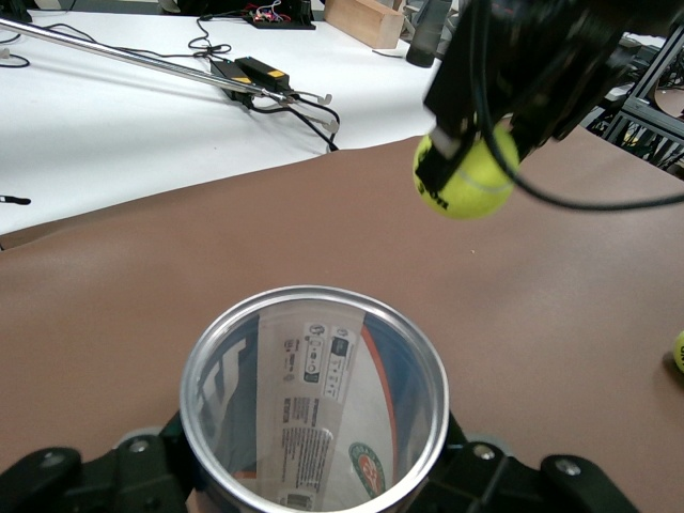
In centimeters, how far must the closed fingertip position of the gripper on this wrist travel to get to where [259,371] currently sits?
3.0

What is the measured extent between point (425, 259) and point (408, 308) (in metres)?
0.09

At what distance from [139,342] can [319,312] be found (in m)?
0.24

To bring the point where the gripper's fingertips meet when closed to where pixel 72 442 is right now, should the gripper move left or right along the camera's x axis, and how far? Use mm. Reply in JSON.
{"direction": "left", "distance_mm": 172}

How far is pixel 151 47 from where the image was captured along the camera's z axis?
808 millimetres

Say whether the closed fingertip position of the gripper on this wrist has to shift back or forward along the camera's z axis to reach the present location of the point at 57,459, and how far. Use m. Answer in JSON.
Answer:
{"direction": "back", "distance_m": 0.062}

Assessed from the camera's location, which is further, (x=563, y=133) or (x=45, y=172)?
(x=45, y=172)

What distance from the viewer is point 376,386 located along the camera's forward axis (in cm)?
16.3

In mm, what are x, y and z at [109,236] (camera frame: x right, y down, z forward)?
(-237, -25, 413)

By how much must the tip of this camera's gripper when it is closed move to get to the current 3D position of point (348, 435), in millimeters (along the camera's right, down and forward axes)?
(12, 12, 11)

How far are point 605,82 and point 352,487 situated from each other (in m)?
0.27

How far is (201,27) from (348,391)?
1046mm

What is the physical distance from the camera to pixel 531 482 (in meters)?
0.10

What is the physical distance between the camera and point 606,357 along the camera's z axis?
0.45 metres

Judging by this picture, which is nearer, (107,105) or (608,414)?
(608,414)

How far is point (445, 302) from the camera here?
45.6 centimetres

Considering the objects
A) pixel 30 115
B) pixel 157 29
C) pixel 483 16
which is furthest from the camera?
pixel 157 29

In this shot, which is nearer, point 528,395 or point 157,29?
point 528,395

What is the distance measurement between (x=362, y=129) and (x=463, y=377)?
0.50m

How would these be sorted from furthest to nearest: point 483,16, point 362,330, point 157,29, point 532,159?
point 157,29 → point 532,159 → point 483,16 → point 362,330

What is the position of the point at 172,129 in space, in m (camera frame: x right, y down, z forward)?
(-0.253, -0.192, 0.602)

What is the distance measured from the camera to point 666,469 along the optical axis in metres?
0.36

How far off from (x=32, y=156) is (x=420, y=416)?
0.56 m

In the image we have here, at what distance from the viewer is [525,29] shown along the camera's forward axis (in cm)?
21.6

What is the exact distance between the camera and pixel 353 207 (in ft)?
1.79

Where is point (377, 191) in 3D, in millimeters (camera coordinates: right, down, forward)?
(46, -98, 589)

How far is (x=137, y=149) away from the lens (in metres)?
0.55
